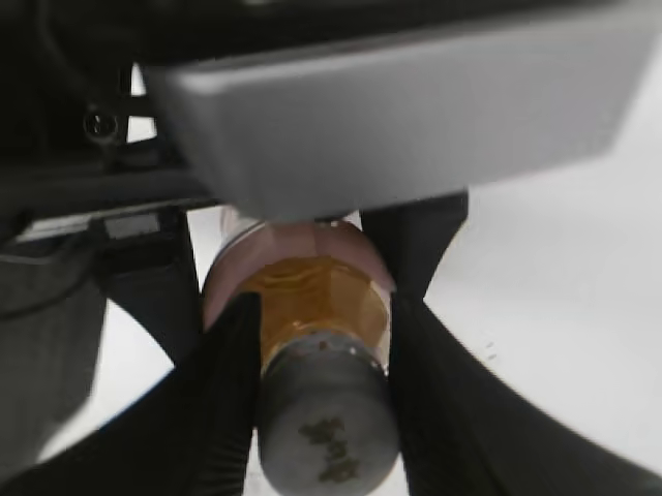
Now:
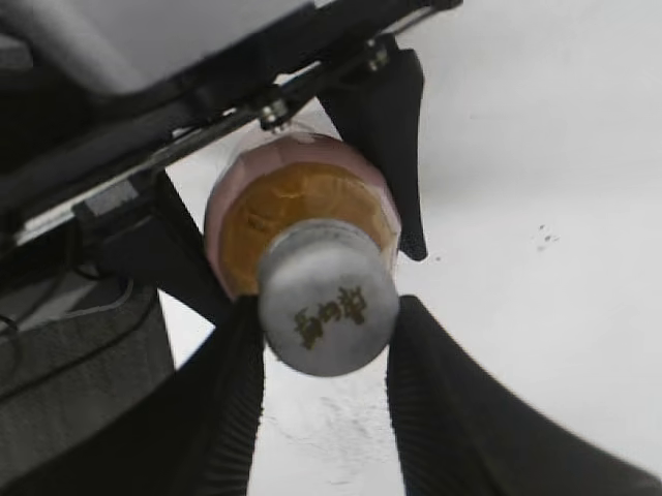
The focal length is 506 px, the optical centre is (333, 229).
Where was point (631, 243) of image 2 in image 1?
[573, 366]
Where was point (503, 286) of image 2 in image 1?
hidden
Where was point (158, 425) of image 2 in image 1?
on the gripper
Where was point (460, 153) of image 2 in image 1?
hidden
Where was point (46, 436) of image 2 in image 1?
out of view
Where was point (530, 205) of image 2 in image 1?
[495, 303]
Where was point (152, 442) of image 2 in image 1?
on the gripper
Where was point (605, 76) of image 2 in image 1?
[597, 208]
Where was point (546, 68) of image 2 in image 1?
[548, 184]
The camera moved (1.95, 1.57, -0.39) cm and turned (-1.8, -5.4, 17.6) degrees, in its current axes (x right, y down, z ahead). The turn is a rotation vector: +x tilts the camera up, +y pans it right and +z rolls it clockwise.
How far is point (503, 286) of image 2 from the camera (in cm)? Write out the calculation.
In image 1: hidden, so can't triangulate
Depth by eye ≈ 34.7 cm
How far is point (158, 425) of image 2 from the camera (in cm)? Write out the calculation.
In image 1: it moves with the camera, so can't triangulate
Depth by eye ≈ 7.0 cm
